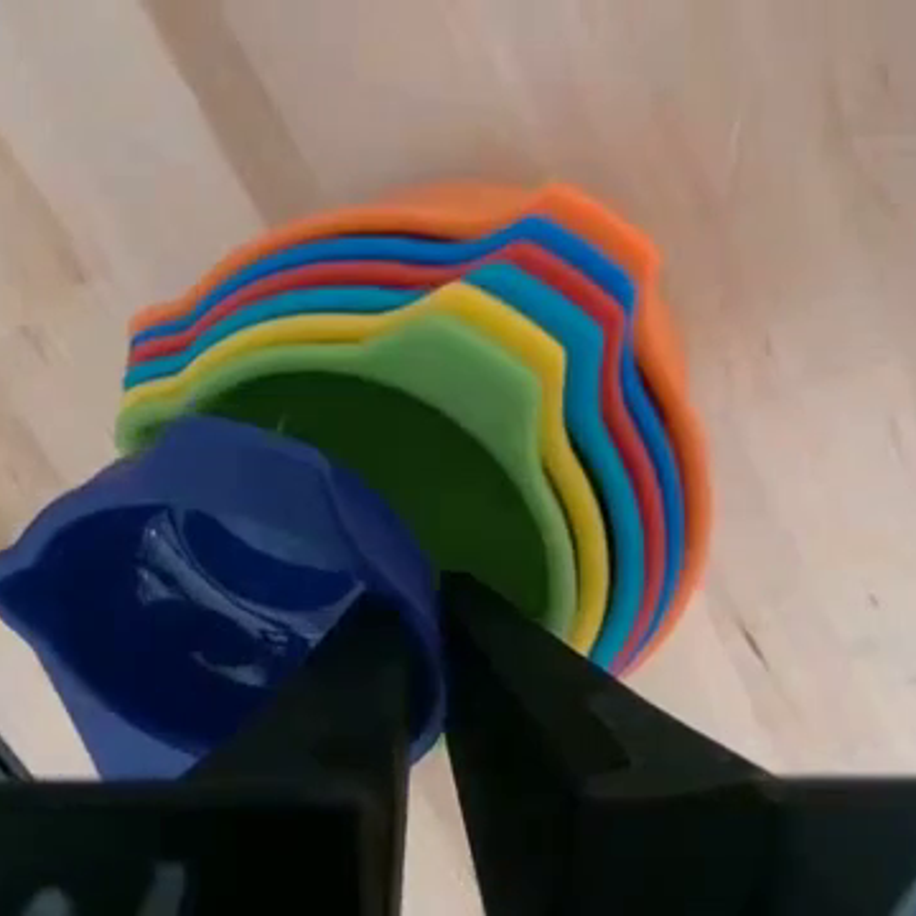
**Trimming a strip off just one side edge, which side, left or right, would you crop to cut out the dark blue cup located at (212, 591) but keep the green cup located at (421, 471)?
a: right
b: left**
b: left

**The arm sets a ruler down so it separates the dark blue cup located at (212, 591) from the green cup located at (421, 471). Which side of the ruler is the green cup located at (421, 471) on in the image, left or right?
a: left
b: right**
b: right

